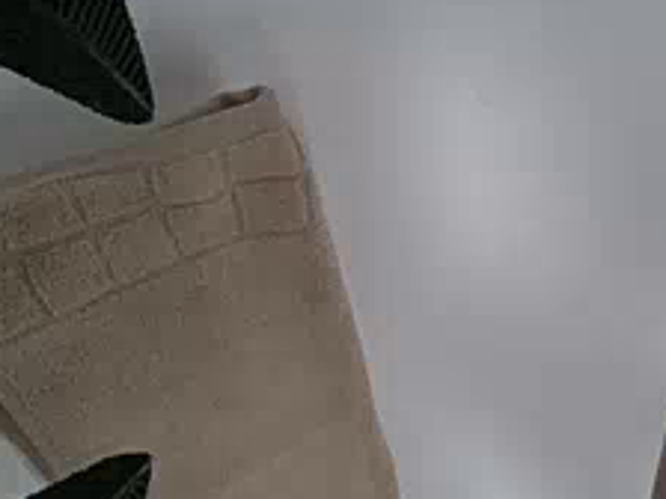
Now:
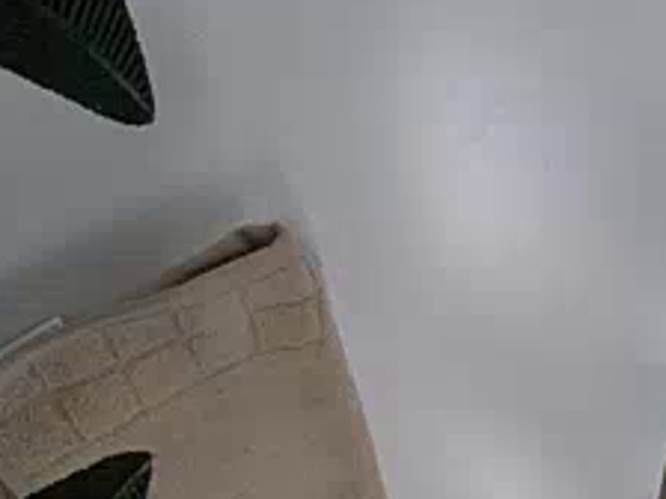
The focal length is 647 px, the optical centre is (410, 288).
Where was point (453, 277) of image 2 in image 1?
[456, 243]
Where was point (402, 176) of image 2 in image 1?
[410, 135]
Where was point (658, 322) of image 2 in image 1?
[657, 308]
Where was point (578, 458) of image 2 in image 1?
[572, 442]
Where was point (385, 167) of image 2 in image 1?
[393, 124]
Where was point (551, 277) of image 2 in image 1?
[552, 252]
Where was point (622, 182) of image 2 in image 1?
[626, 161]
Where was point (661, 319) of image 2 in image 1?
[660, 305]
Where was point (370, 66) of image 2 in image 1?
[383, 20]
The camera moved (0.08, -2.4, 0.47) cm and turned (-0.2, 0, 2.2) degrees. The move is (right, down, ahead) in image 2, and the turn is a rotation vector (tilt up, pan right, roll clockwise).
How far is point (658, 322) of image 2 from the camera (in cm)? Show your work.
Same point in image 1: (657, 308)
Lens distortion: small
Corrected for the turn = (657, 308) rotated by (0.2, 0, -2.2) degrees = (658, 296)
Disparity in y = 296 − 322 = -26 px
Pixels from centre = 296 − 288 = 8 px
Depth = (focal length × move down − pixels from centre × move ahead) / disparity = (647 × (-2.4) − 8 × 0.47) / (-26) = (-1552.8 − 3.76) / (-26) = -1556.56 / (-26) = 59.9 cm
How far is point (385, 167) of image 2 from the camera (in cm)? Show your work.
Same point in image 1: (393, 124)
Lens distortion: small
Corrected for the turn = (393, 124) rotated by (0.2, 0, -2.2) degrees = (387, 122)
Disparity in y = 122 − 167 = -45 px
Pixels from centre = 122 − 288 = -166 px
Depth = (focal length × move down − pixels from centre × move ahead) / disparity = (647 × (-2.4) − (-166) × 0.47) / (-45) = (-1552.8 − (-78.02)) / (-45) = -1474.78 / (-45) = 32.8 cm
